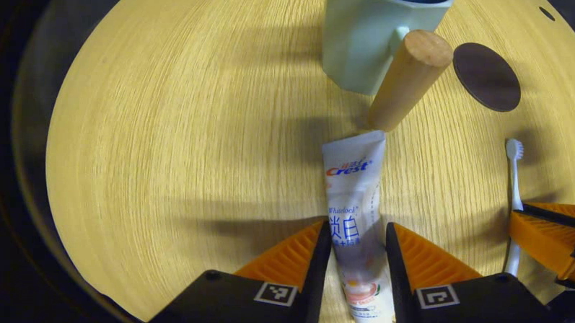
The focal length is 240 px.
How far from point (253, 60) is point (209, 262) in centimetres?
19.3

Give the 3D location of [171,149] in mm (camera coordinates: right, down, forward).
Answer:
(-103, -8, 184)

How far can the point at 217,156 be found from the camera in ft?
0.57

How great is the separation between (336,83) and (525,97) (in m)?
0.21

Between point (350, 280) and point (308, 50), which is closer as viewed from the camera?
point (350, 280)

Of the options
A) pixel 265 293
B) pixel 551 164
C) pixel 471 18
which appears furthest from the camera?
pixel 471 18

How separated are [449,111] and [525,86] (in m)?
0.13

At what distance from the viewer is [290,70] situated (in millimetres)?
181

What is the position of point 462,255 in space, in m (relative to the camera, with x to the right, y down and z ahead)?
(0.126, 0.092, 0.128)

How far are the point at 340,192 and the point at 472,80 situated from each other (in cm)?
17.6

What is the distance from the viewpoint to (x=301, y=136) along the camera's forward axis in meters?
0.17

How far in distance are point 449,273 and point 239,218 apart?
13.5 cm

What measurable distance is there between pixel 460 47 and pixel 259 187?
24.8 centimetres

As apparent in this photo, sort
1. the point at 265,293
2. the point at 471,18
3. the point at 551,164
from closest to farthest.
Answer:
the point at 265,293 → the point at 551,164 → the point at 471,18

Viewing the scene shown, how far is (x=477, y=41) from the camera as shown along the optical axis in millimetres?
162

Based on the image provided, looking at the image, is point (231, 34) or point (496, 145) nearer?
point (496, 145)

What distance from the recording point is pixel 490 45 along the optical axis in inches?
6.21

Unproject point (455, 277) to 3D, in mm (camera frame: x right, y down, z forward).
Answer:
(64, 61, 68)

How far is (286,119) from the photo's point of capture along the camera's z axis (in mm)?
172

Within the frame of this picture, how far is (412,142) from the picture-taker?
0.503 feet

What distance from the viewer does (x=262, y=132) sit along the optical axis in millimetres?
172

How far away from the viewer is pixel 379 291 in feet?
0.40
